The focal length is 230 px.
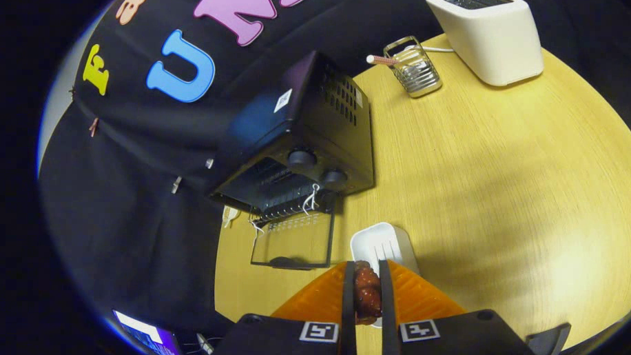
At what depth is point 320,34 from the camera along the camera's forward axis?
1.849ft

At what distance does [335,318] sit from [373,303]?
2.7cm

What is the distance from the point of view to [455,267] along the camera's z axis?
0.723 ft

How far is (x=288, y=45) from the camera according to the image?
607 millimetres

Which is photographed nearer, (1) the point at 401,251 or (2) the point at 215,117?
(1) the point at 401,251

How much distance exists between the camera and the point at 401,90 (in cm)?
43.0

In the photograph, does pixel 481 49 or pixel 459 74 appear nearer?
pixel 481 49

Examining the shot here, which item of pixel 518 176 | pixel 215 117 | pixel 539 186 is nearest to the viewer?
pixel 539 186

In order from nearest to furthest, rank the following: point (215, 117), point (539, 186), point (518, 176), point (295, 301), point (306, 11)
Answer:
point (295, 301) < point (539, 186) < point (518, 176) < point (306, 11) < point (215, 117)

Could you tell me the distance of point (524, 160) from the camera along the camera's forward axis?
0.197 metres

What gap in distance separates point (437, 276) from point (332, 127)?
0.908ft

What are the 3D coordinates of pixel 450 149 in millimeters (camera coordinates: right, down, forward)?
(201, -49, 293)

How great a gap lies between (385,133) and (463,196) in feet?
0.705

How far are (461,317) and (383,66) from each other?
0.633 metres

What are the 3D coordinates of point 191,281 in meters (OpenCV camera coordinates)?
(-0.666, 0.589, 0.902)

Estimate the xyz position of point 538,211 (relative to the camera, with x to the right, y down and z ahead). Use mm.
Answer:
(252, 50, 162)

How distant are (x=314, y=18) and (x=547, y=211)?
2.479 ft

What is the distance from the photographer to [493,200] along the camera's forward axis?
0.215 m

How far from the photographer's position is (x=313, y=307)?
0.290 feet

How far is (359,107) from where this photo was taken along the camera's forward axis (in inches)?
16.23

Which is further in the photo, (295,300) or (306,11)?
(306,11)

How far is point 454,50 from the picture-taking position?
352mm

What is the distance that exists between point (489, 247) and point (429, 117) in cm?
27.0
